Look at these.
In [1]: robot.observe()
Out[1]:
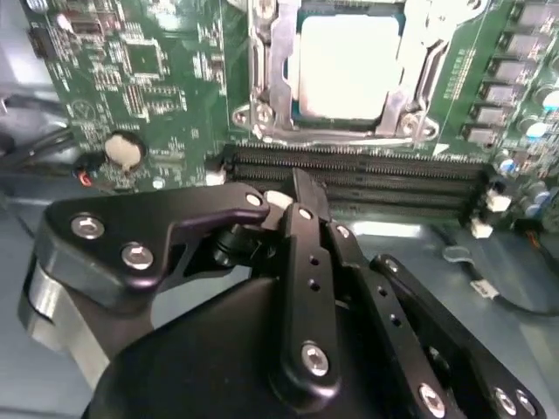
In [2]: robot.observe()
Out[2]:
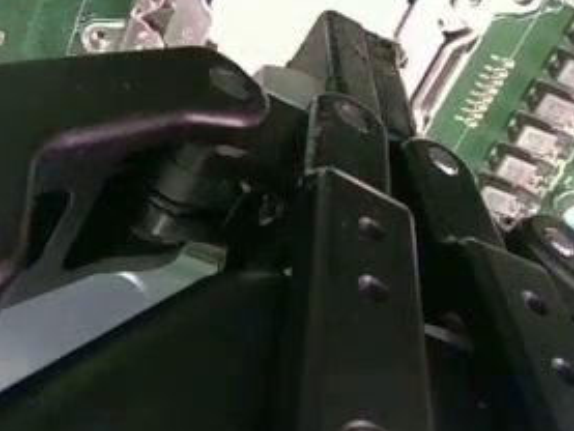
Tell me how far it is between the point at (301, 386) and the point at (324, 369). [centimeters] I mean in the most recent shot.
Approximately 0.3 centimeters.
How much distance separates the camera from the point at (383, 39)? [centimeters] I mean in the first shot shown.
The point at (383, 39) sits about 14.0 centimeters away.
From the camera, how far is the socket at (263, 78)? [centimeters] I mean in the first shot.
The depth is 15.8 centimeters.
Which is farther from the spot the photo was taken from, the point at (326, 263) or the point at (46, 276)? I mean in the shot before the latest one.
The point at (326, 263) is further away.
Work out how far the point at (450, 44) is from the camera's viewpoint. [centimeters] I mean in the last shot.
It's about 20.6 centimeters away.
